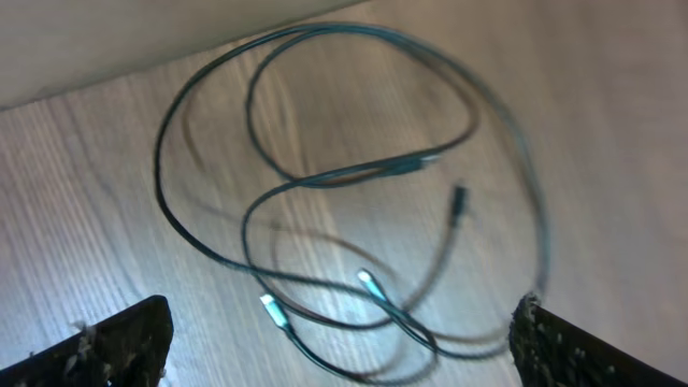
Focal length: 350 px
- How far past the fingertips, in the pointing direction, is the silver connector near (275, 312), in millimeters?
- Roughly 149 mm.
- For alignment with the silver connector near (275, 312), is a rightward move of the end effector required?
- Nope.
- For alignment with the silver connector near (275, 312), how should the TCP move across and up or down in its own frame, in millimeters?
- Left: 58 mm, down: 147 mm.
